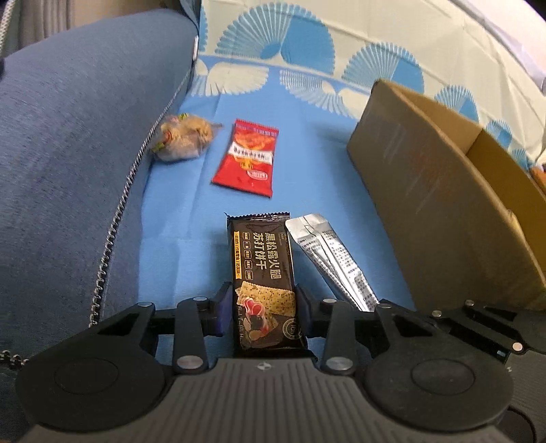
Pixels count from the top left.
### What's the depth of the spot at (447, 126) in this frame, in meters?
0.330 m

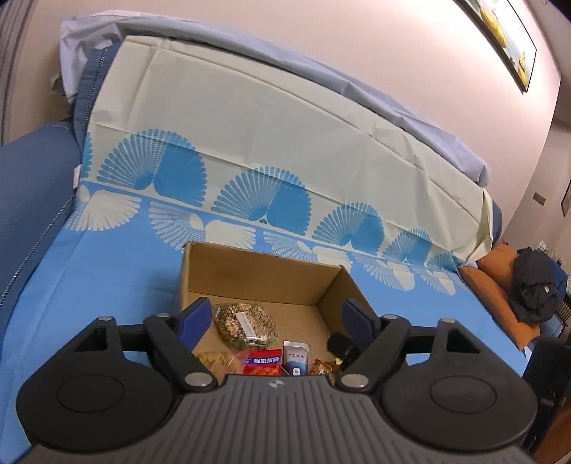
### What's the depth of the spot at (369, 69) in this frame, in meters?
0.708 m

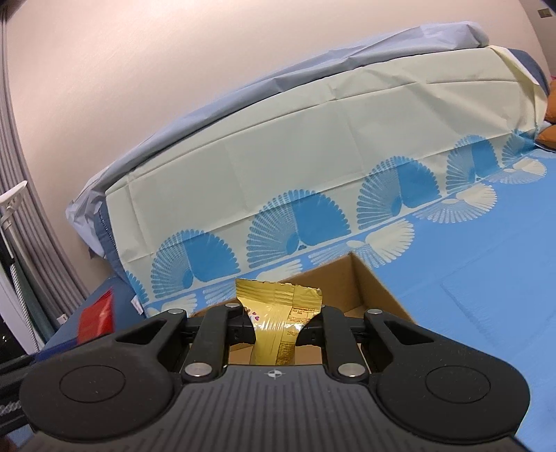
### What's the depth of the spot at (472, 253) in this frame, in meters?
0.392 m

